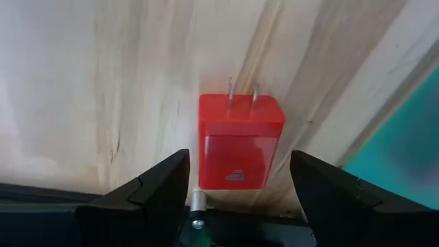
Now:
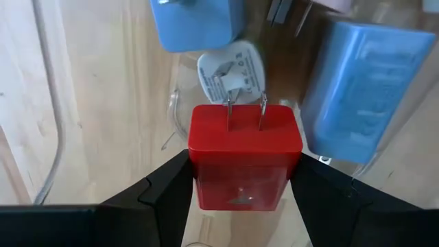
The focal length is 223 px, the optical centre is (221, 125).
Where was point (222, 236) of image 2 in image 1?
[290, 46]
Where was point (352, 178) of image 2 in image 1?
on the gripper
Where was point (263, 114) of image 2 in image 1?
moved
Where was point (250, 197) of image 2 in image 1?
moved
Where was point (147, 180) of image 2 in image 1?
on the gripper
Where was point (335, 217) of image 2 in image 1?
on the gripper
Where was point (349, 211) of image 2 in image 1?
on the gripper
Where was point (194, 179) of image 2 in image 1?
on the gripper
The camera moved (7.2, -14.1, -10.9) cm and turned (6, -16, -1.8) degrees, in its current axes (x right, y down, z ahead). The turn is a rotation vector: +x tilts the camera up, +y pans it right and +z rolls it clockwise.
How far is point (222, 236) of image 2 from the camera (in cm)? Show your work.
Same point in image 1: (290, 46)
Lens distortion: small
With the camera's turn undone = (290, 46) rotated by (-6, 16, 1.8) degrees = (366, 66)
Shift in y = 66 − 236 = -170 px
Pixels from centre = 66 − 125 = -59 px
Depth = (focal length × move down − pixels from centre × move ahead) ÷ shift = (223 × (-14.1) − (-59) × (-10.9)) ÷ (-170) = (-3144.3 − 643.1) ÷ (-170) = -3787.4 ÷ (-170) = 22.3 cm
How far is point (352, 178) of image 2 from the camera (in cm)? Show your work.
Same point in image 1: it moves with the camera, so can't triangulate
Depth by eye ≈ 7.5 cm
